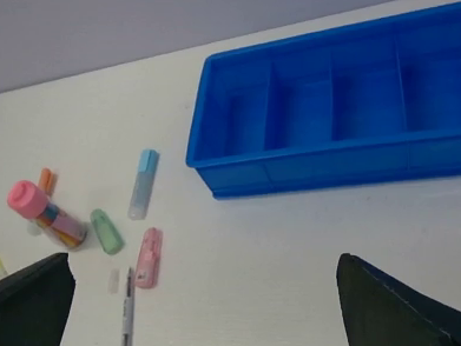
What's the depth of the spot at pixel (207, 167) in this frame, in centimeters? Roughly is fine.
Close to 56 centimeters.
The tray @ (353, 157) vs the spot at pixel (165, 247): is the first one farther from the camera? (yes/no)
No
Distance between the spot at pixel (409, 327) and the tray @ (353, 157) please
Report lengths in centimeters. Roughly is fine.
Somewhere around 45 centimeters.
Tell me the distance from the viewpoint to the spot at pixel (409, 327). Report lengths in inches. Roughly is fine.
The depth is 4 inches.
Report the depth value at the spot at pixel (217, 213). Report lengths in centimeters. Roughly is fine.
61 centimeters, roughly.
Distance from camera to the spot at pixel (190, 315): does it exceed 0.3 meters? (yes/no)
Yes
